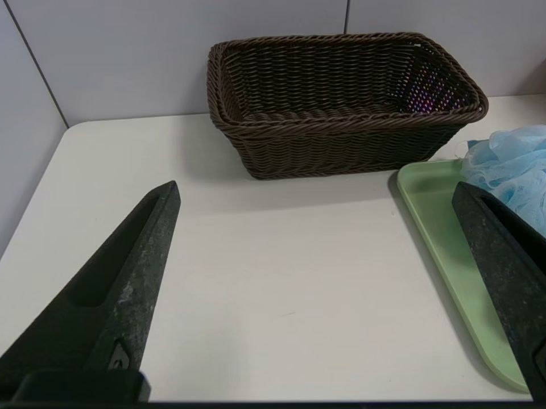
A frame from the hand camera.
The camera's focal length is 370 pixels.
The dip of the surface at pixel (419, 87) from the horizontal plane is 76 deg.
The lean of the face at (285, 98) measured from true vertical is 8 deg.
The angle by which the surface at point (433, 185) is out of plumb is 88 deg.
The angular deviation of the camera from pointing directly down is 44 deg.
